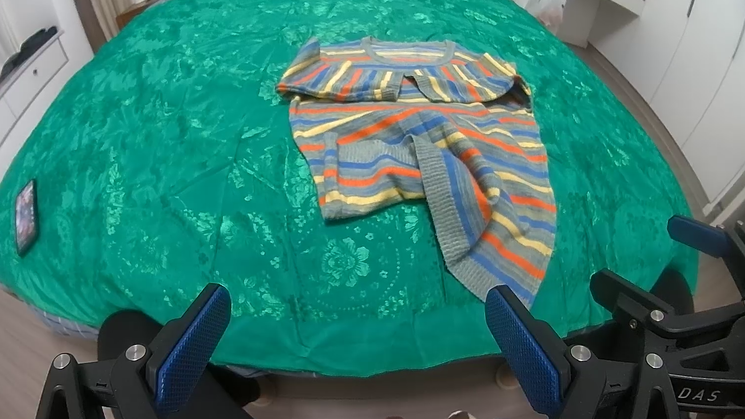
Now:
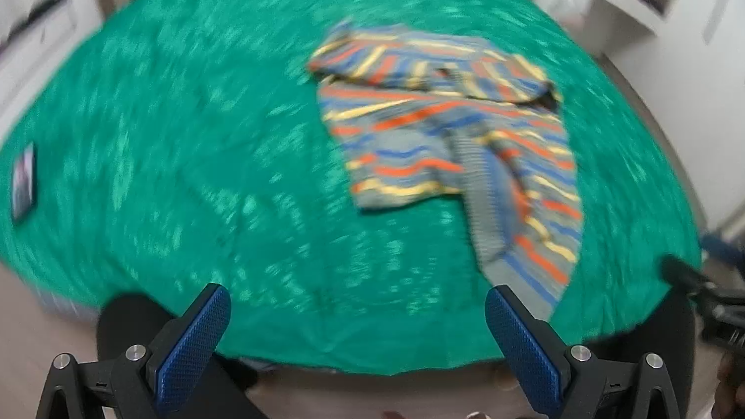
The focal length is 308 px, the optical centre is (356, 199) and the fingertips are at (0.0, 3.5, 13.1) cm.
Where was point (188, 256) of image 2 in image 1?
[175, 274]
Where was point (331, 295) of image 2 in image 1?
[303, 303]
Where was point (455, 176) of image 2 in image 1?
[416, 181]
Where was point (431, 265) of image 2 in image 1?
[398, 269]
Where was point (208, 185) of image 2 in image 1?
[189, 208]
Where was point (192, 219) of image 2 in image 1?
[177, 240]
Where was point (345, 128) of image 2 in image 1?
[312, 144]
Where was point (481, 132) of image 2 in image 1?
[442, 135]
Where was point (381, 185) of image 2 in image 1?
[344, 196]
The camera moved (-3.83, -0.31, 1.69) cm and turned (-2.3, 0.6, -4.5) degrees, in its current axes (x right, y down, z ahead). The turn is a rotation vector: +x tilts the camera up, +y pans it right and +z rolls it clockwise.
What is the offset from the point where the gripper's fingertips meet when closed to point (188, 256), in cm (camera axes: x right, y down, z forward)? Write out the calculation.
Same point in image 1: (175, 274)
Lens distortion: too large to triangulate
Estimated depth ≈ 26.8 cm
Right of the camera ≈ -16.6 cm
Down from the camera ≈ 5.6 cm
Offset = (right, down, depth) - fingertips = (-16.6, 5.6, 26.8) - (0.0, 3.5, 13.1) = (-16.6, 2.1, 13.7) cm
Between the fingers? no
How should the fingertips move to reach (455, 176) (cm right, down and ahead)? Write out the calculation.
Same point in image 1: (416, 181)
Lens distortion: too large to triangulate
Estimated depth ≈ 29.6 cm
Right of the camera ≈ 9.9 cm
Down from the camera ≈ -2.3 cm
Offset = (right, down, depth) - fingertips = (9.9, -2.3, 29.6) - (0.0, 3.5, 13.1) = (9.9, -5.8, 16.5) cm
Between the fingers? no
